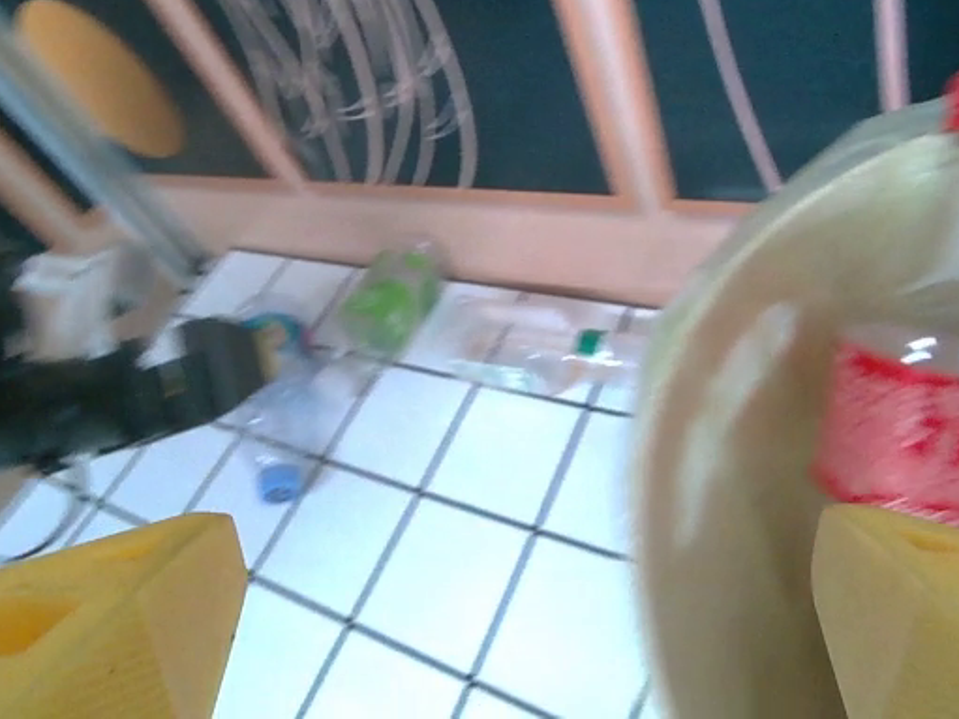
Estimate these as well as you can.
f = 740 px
1. If the robot turns its camera a little to the left, does the red-labelled bottle near (943,421) move toward the middle of the view?
no
2. If someone blew on the red-labelled bottle near (943,421) from the side facing away from the middle of the photo, which way would it drift in the image, right or left?
left
